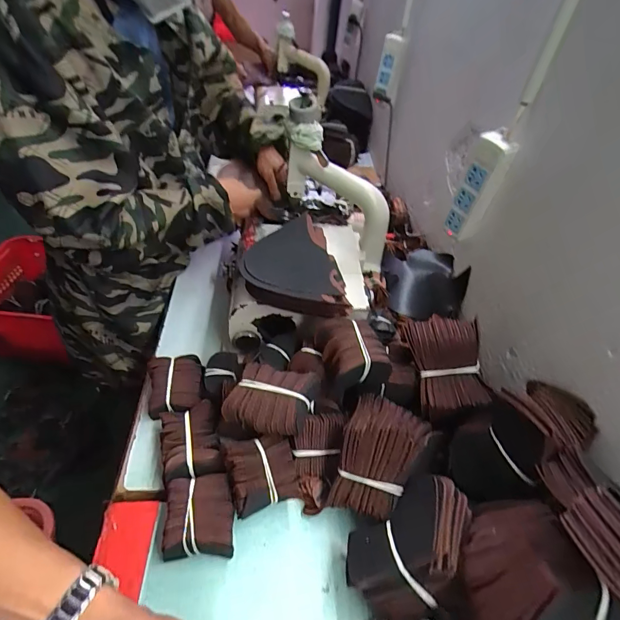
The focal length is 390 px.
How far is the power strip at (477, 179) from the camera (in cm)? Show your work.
Opposite edges: (499, 132), (451, 237)
Physical size ≈ 18.4 cm
Size in pixels = √((499 - 451)² + (237 - 132)²) = 115 px
Distance = focal length × physical size / size in pixels = 390 × 18.4 / 115 = 62.4 cm
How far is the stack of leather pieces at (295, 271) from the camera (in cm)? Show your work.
Opposite edges: (299, 216), (343, 315)
Physical size ≈ 16.3 cm
Size in pixels = √((343 - 299)² + (315 - 216)²) = 108 px
Distance = focal length × physical size / size in pixels = 390 × 16.3 / 108 = 58.9 cm
